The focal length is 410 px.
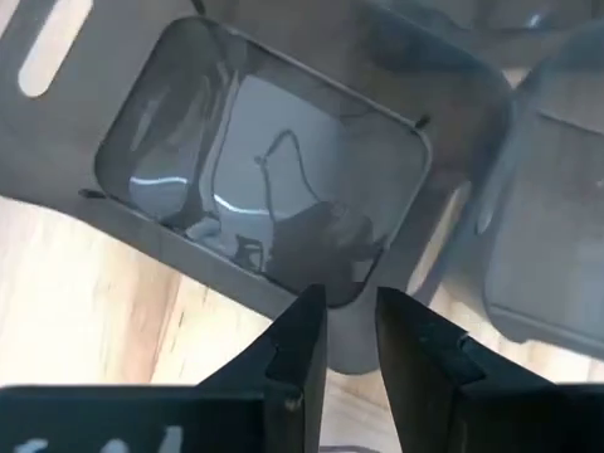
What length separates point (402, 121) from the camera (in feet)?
0.809

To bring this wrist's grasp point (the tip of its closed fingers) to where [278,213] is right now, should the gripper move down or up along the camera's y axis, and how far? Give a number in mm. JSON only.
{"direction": "up", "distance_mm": 27}

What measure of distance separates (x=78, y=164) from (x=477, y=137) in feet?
0.792

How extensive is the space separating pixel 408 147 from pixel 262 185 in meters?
0.092

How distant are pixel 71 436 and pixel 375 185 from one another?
0.225 m

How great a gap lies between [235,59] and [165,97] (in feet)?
0.159

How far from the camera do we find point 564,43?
0.794ft

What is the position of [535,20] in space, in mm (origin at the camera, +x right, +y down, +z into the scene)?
(143, -126, 242)

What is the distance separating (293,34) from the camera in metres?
0.248

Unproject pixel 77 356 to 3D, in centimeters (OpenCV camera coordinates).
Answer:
(-13.5, 7.8, 24.9)

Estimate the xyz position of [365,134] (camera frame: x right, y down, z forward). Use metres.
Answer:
(0.039, -0.056, 0.248)

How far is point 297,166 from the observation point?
0.249 meters

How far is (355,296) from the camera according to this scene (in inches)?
9.63

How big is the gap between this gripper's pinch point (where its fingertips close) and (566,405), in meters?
0.071

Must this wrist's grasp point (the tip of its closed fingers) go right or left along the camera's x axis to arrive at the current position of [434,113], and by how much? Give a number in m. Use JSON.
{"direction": "right", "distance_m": 0.065}

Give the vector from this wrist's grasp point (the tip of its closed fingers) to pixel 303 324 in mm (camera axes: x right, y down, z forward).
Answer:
(-15, 0, -28)

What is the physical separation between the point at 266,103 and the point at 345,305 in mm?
130

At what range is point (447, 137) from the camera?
24.4cm

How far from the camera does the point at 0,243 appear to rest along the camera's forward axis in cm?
25.1

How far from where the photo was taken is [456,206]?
0.244 m

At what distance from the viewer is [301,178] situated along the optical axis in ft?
0.815
